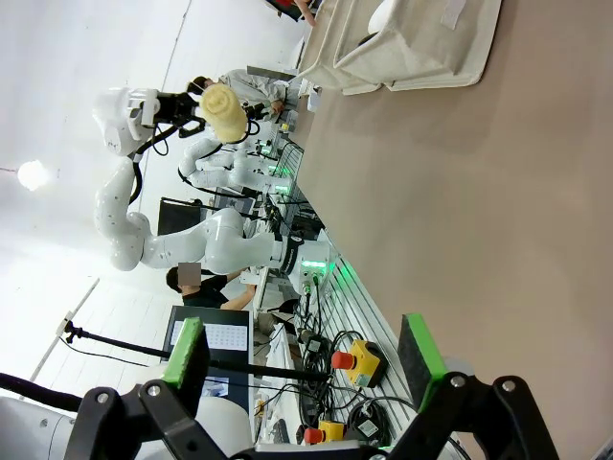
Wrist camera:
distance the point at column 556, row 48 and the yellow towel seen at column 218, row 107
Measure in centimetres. approx. 65.6 cm
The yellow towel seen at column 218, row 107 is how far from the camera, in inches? approx. 28.2 in
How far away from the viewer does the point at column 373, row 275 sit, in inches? approx. 20.4 in
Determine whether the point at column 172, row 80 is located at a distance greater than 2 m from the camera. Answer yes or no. yes
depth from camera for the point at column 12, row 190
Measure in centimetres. approx. 365.6 cm
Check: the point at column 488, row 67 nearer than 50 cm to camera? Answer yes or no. yes
